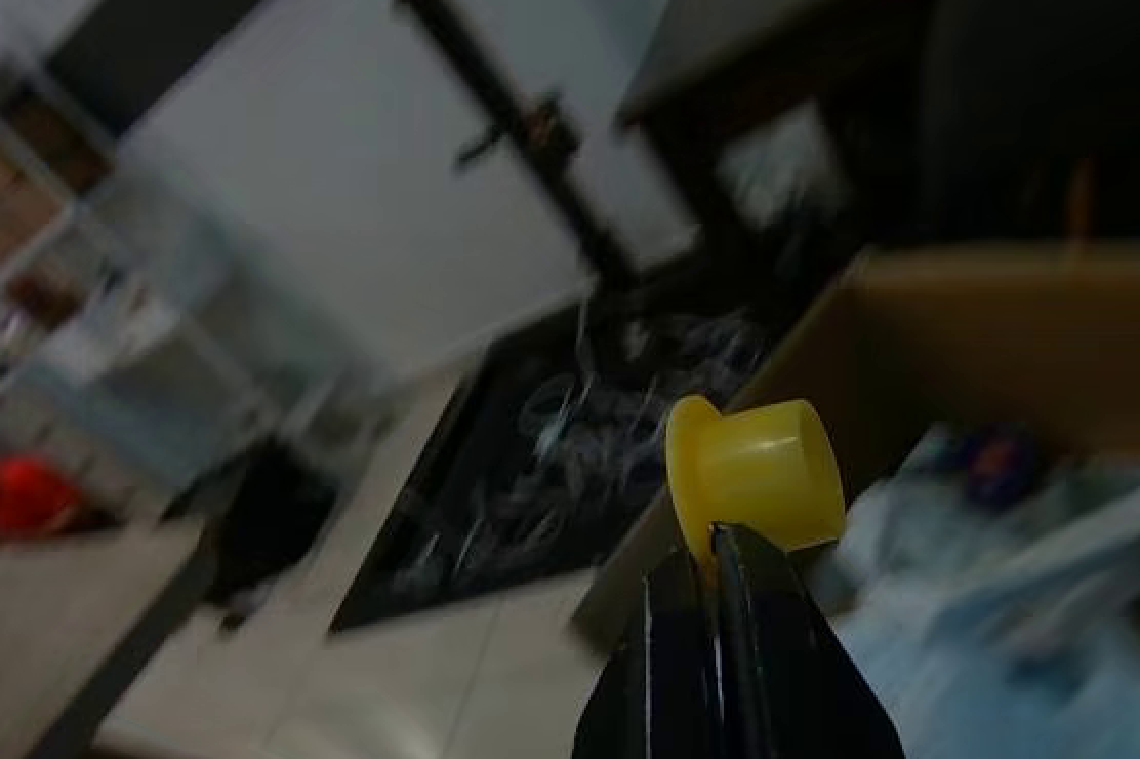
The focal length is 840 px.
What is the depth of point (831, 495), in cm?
12.2
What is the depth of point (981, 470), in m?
0.489
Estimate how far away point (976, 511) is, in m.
0.416
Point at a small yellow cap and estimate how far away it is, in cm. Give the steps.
Pixel: (757, 470)
Opposite edges: (672, 497), (832, 446)
Span in the image = √((832 - 672)² + (497 - 446)²) = 168 px
Physical span ≈ 2.5 cm
Depth = focal length × physical span / span in the image = 840 × 2.5 / 168 = 12.5 cm
